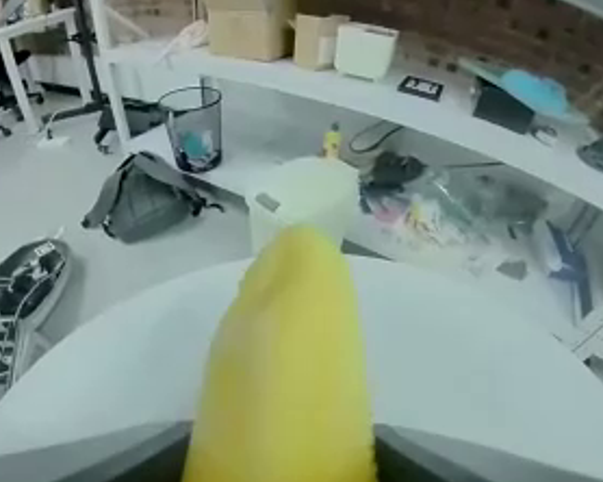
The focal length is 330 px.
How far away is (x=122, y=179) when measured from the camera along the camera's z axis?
1277 millimetres

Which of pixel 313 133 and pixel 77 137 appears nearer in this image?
pixel 313 133

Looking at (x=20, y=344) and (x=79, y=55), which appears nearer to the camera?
(x=20, y=344)

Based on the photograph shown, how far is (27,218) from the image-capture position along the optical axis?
123.3 centimetres

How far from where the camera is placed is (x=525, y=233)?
1072 millimetres

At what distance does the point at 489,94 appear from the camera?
0.693 meters

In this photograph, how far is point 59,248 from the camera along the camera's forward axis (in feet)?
3.236

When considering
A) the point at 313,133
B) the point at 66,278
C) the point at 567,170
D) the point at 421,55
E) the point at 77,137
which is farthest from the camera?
the point at 77,137

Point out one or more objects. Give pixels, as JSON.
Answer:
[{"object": "yellow corn cob", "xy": [270, 435]}]

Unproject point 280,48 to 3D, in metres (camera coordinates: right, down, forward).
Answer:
(-0.057, -0.578, 0.914)

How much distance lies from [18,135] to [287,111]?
1931 mm

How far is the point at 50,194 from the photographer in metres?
1.362

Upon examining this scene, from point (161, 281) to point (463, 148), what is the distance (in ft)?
4.011

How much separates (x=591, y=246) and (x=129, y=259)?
179.0 centimetres

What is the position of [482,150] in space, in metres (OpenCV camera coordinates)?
(0.417, -0.211, 0.700)

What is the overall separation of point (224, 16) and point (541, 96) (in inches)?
34.27

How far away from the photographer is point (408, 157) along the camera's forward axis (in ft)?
4.211

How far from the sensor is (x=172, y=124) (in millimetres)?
1112
